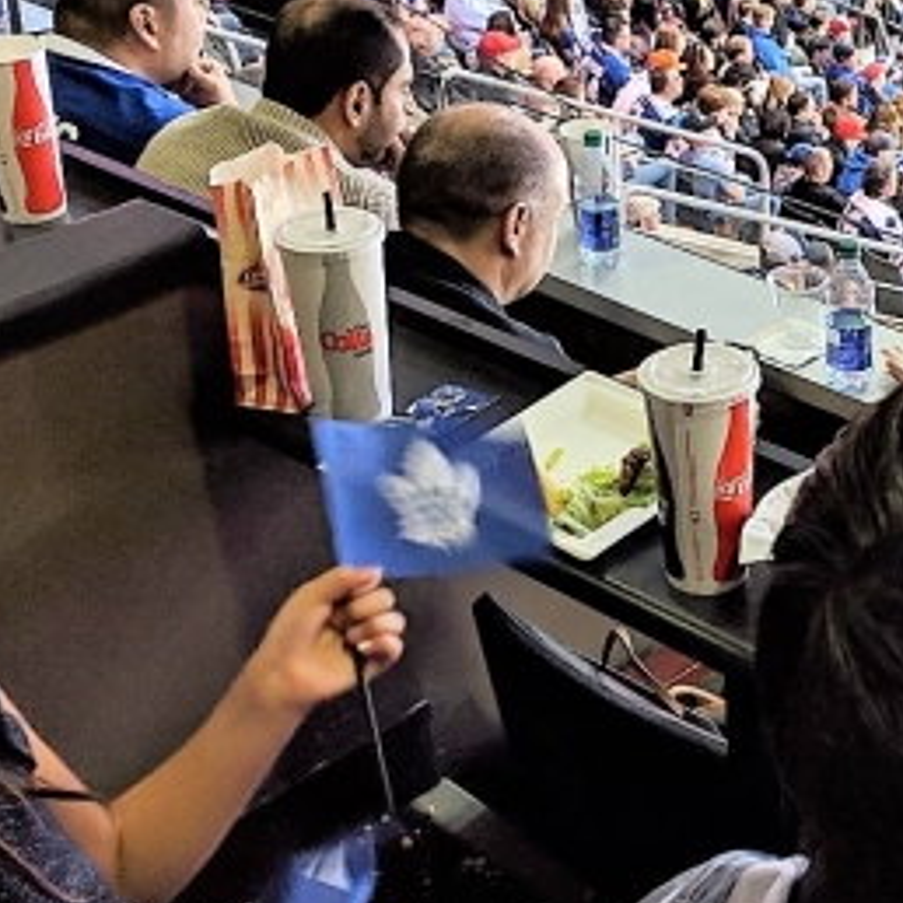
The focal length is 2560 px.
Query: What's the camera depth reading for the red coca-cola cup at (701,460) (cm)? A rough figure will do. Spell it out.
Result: One hundred sixty-five centimetres.
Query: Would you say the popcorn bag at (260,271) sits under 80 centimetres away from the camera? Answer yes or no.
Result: No.
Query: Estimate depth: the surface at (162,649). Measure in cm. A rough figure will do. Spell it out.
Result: One hundred ninety-seven centimetres.
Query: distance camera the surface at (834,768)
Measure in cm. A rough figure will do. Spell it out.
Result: One hundred seven centimetres.
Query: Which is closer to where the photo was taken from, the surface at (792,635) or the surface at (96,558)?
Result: The surface at (792,635).
